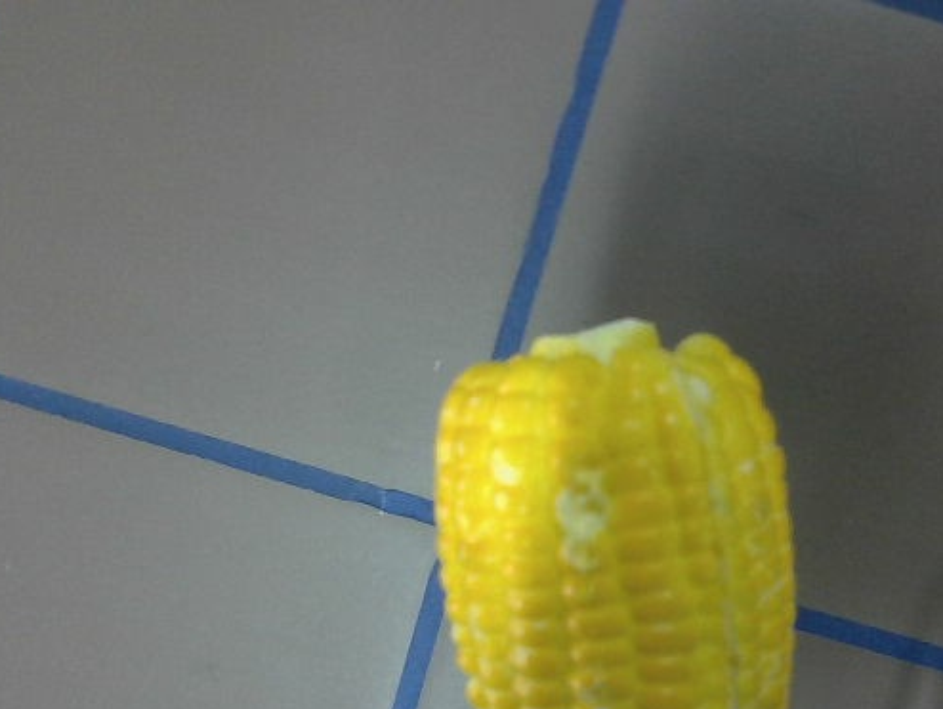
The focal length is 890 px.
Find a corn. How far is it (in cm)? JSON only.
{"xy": [617, 543], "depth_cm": 10.7}
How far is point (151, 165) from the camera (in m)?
0.350
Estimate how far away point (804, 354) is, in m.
0.352
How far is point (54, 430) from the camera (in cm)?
36.7
